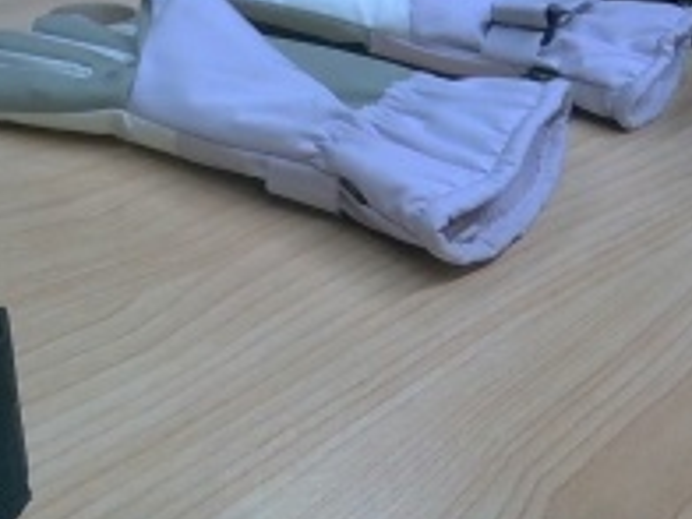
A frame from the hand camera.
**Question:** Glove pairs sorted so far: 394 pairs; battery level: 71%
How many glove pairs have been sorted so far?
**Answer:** So far, 394 pairs of gloves have been sorted.

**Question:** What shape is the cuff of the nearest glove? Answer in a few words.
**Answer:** Flared, widening towards the opening

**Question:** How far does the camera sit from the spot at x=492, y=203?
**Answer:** ~9.5 inches

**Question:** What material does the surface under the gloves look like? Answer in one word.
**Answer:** Wood

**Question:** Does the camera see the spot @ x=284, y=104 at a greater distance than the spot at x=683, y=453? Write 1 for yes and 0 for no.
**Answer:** 1

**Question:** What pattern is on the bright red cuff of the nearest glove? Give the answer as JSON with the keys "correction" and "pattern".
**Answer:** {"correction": "The cuff is pale lilac, not bright red.", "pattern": "none, it is plain"}

